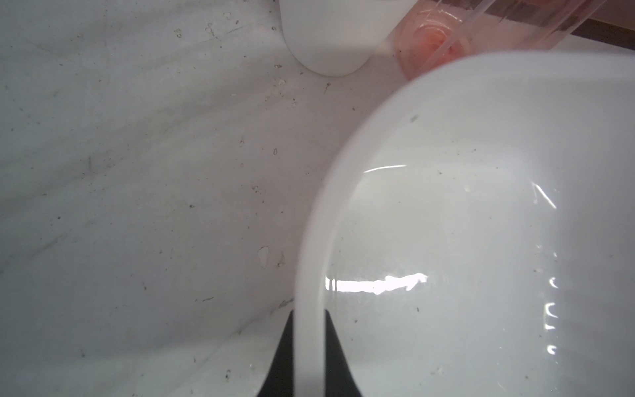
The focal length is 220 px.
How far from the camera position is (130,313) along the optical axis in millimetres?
120

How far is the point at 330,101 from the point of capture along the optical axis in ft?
0.519

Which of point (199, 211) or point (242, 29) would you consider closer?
point (199, 211)

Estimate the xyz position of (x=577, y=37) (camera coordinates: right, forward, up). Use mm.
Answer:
(232, 195, 130)

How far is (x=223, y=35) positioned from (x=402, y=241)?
0.168 meters

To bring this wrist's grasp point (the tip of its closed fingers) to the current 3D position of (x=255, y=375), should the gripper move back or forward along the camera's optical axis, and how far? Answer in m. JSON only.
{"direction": "forward", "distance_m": 0.031}

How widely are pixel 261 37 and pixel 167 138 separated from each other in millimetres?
91

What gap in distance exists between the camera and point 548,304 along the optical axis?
0.113 meters

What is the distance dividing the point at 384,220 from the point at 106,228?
15.2 centimetres

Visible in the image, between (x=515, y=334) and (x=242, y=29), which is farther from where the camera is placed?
(x=242, y=29)

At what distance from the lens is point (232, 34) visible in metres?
0.152

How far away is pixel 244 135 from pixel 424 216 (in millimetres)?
115

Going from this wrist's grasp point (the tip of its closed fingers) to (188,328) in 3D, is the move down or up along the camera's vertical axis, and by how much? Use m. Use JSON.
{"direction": "down", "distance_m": 0.019}

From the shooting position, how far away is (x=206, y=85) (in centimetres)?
14.5

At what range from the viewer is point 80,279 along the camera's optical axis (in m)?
0.118

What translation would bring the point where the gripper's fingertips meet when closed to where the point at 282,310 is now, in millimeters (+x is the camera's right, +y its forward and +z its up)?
(-19, 38, -14)

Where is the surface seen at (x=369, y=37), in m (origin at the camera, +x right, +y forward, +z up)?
(0.031, 0.122, 0.081)

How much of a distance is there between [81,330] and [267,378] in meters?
0.119

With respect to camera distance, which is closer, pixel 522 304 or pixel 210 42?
pixel 522 304

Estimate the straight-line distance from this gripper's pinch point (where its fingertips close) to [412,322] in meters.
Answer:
0.057

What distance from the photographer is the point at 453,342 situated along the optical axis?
0.118 meters

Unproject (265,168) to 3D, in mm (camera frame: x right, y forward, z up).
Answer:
(-31, 144, 16)

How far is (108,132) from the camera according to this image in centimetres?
13.1

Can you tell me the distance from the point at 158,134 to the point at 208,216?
0.184ft

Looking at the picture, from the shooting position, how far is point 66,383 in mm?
111
